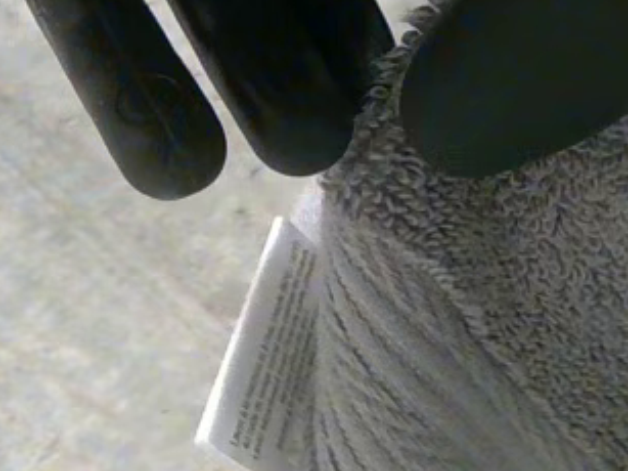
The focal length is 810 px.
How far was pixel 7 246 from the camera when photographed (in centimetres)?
67.7

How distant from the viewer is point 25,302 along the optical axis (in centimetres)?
68.0

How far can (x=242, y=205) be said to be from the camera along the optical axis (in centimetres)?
76.6

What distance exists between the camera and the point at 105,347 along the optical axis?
70.3 cm

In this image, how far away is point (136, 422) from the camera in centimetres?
70.9

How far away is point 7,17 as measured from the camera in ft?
2.261

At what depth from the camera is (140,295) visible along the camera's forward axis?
28.31 inches

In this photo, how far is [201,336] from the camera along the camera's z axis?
739 mm
